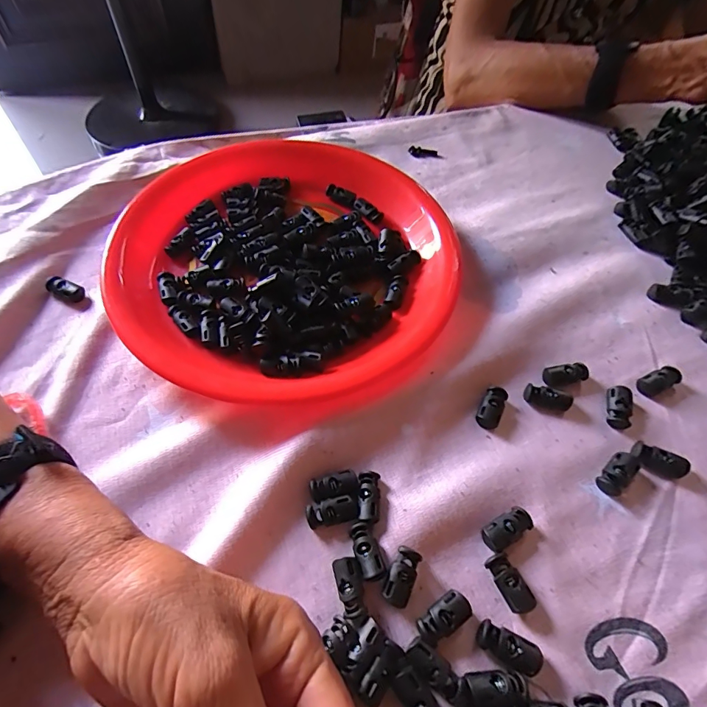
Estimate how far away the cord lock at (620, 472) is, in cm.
24.5
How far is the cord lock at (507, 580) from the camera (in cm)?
21.4
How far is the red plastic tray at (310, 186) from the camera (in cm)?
32.1
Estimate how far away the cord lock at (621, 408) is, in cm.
26.7
